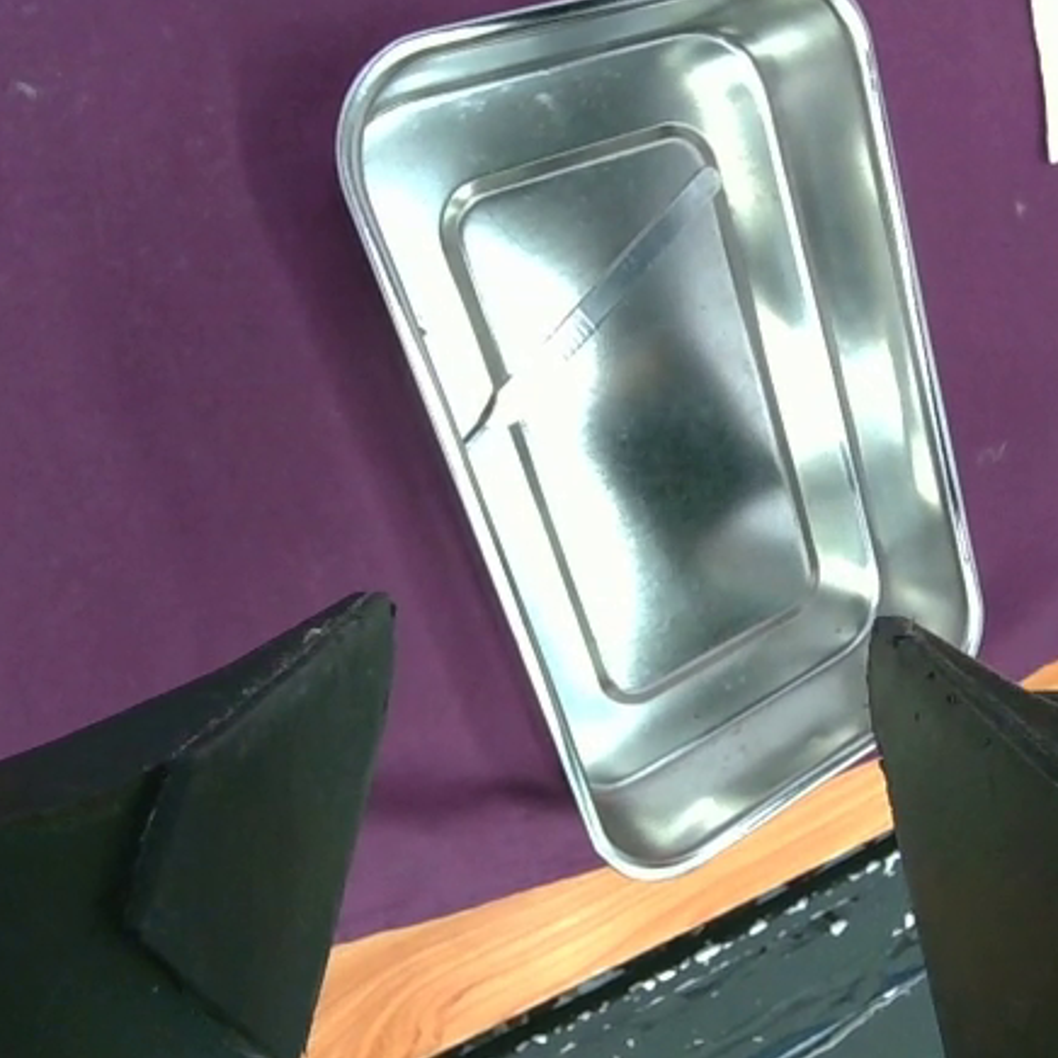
Query: Camera-to-tray range? Round it.
Result: 29 centimeters
Query: What is the Euclidean distance between the tray at (x=624, y=197) and the cloth at (x=139, y=438)? Round it.
Result: 15 centimeters
Query: Determine the length of the tray. Round it.
Result: 24 centimeters
Query: Need depth of the cloth from the camera. Round it.
Result: 24 centimeters
